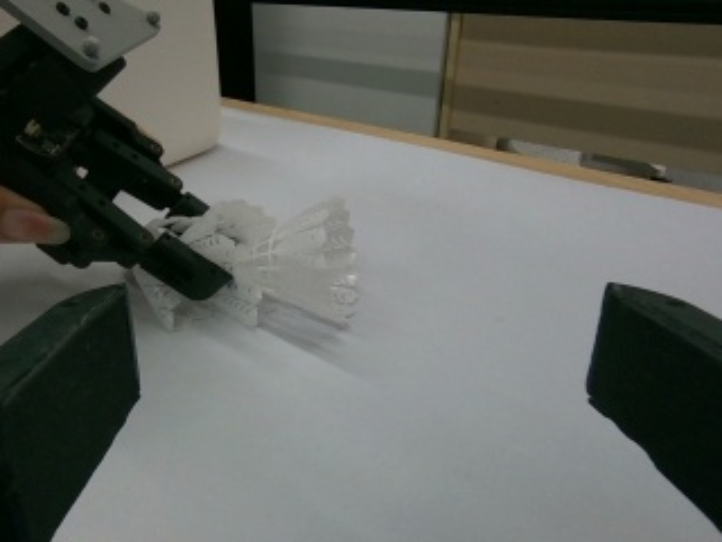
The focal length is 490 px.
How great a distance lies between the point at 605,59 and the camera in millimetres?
1243

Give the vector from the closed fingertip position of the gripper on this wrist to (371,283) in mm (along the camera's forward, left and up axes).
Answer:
(168, -6, -1)

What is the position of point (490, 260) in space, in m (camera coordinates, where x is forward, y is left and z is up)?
(0.306, -0.078, 0.006)

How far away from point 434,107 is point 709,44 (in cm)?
65.4

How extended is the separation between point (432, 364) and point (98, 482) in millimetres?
143

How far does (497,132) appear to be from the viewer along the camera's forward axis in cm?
147.0

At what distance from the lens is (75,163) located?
235 mm

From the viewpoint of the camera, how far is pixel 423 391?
21.2 centimetres

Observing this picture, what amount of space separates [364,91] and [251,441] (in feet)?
5.122

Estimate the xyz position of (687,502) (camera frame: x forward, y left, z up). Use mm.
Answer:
(175, -110, -78)

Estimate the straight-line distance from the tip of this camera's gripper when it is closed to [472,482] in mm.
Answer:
102

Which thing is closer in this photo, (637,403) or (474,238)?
(637,403)

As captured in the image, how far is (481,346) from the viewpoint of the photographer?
0.239 meters

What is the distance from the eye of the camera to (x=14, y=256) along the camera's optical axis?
29.2cm

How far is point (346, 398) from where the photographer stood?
207 mm

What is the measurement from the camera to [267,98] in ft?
6.017

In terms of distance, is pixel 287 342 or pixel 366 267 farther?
pixel 366 267

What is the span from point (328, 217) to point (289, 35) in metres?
1.638

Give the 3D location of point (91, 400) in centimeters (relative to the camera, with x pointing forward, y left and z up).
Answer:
(7.6, 4.4, -2.1)

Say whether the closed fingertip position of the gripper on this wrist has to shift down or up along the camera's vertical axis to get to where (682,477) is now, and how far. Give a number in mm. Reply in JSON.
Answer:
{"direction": "down", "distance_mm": 23}

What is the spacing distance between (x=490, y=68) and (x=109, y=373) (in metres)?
1.489

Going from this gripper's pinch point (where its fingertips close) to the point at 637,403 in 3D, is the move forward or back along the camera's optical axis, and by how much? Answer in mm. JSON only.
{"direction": "back", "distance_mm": 32}

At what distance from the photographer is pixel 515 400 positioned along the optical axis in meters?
0.210

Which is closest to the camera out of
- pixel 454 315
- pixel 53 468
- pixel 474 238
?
pixel 53 468

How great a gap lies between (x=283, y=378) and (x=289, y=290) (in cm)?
4.5

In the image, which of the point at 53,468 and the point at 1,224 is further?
the point at 1,224

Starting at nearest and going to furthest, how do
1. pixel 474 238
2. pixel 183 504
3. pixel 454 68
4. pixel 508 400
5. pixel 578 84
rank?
pixel 183 504 < pixel 508 400 < pixel 474 238 < pixel 578 84 < pixel 454 68
